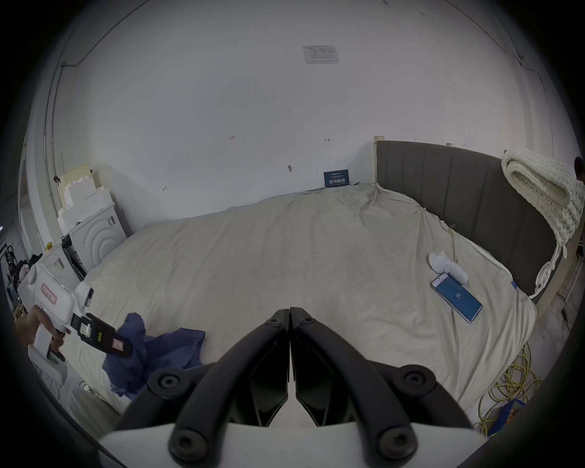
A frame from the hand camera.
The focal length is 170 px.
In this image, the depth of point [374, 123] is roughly 96.5 cm.
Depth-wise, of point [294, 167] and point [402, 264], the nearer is point [402, 264].
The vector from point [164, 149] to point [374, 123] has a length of 153.4 cm.
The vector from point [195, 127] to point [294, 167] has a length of 75.9 cm.
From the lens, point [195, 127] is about 91.3 cm away.
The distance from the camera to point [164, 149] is 95.1 cm.
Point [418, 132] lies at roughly 97.0 cm from the camera.
